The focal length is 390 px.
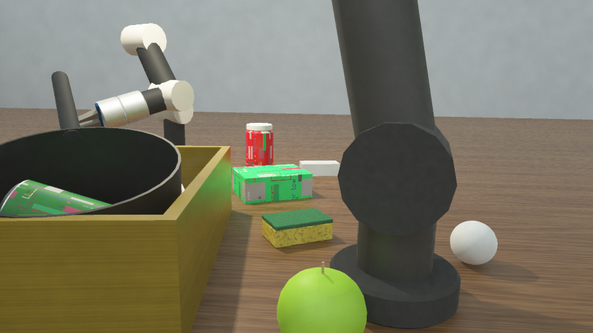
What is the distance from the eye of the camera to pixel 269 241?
1.867ft

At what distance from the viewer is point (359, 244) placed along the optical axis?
413mm

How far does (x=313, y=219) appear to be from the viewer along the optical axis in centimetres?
57.8

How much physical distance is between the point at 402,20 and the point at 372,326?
0.287 metres

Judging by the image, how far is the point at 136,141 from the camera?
19.08 inches

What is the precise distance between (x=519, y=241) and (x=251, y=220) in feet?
1.395

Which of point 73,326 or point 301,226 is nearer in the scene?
point 73,326

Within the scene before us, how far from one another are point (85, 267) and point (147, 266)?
49 millimetres

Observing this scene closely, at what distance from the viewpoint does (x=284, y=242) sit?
1.810 ft

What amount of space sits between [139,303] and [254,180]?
448 millimetres

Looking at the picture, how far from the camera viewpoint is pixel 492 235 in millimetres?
489

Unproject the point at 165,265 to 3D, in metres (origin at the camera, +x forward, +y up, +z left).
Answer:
(0.312, -0.080, 0.106)

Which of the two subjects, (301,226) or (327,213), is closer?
(301,226)

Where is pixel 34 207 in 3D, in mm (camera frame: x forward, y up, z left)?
(362, -39, 245)

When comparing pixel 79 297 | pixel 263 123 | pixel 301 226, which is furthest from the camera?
pixel 263 123

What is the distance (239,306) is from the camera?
40.2 cm

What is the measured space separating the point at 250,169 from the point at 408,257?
500 millimetres

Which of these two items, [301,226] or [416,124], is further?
[301,226]

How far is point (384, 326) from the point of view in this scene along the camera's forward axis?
370mm

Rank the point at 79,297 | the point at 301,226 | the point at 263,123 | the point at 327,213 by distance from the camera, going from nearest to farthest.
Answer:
1. the point at 79,297
2. the point at 301,226
3. the point at 327,213
4. the point at 263,123

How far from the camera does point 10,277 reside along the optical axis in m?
0.307

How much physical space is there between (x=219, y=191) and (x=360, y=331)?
0.307 metres

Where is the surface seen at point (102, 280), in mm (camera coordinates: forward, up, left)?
(312, -92, 156)
